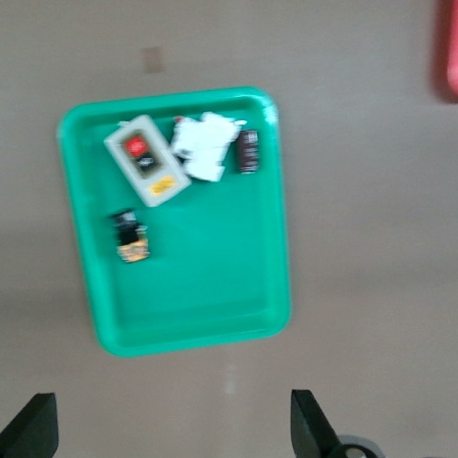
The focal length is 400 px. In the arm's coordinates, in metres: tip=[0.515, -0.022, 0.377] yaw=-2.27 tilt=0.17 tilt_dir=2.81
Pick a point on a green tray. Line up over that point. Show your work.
Green tray: at (210, 286)
Where the gripper would land: (175, 226)
Offset right in the image ≈ 0.046 m
Offset up in the image ≈ -0.086 m
Image right, in the arm's axes = (cos(yaw), sin(yaw)) = (cos(-2.27), sin(-2.27)) = (-0.644, -0.765)
Image up, in the arm's axes = (-sin(yaw), cos(yaw)) = (0.765, -0.644)
Move = offset right · image right + offset up · image up = 0.046 · (-0.644, -0.765) + (-0.086) · (0.765, -0.644) = (-0.095, 0.020) m
Target = tip + move = (0.515, -0.022) + (-0.095, 0.020) = (0.420, -0.002) m
Length of the move = √((-0.095)² + 0.020²) = 0.097 m
Already lined up (within 0.02 m)? 0.097 ≥ 0.02, so no
